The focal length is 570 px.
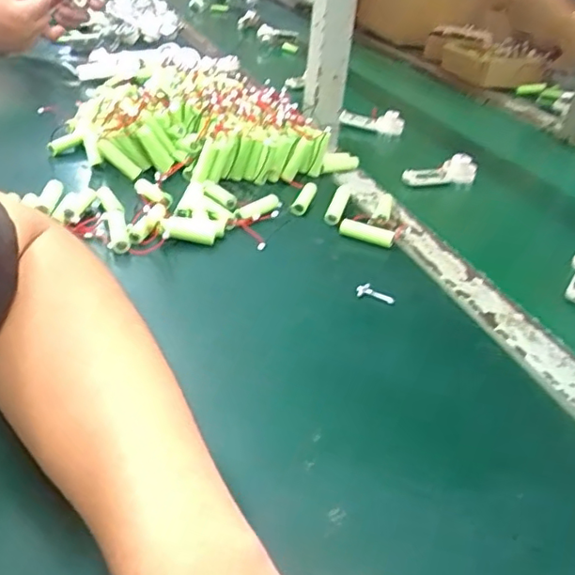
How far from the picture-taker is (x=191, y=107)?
0.650 metres

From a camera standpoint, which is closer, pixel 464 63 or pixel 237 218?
pixel 237 218

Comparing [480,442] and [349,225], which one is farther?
[349,225]

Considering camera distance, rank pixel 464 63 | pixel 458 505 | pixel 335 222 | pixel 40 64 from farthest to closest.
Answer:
1. pixel 464 63
2. pixel 40 64
3. pixel 335 222
4. pixel 458 505

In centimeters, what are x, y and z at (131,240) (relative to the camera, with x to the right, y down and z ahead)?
(-13.2, -3.9, 47.8)

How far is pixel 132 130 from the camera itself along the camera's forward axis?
0.594 m

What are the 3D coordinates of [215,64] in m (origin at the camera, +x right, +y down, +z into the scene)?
(-0.120, -0.371, 0.941)

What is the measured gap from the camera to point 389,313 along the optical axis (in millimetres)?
437

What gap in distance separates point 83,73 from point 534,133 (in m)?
0.760

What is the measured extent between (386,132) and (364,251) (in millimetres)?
389

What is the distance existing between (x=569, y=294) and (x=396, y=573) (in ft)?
1.055

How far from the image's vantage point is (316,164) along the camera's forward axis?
0.644 metres

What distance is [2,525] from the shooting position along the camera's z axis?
0.262 m

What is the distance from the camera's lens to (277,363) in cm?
37.8

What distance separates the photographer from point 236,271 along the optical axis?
18.47 inches

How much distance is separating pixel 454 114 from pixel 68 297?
3.127ft

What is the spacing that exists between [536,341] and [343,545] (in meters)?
0.235

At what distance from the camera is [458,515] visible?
0.295m

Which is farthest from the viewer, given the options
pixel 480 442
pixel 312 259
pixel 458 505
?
pixel 312 259

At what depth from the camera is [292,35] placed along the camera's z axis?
4.318 ft

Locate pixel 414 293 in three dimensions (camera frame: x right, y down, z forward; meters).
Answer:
(0.103, 0.005, 0.456)

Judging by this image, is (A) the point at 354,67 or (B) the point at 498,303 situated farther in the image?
(A) the point at 354,67

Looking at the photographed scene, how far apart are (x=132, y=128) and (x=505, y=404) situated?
1.480ft
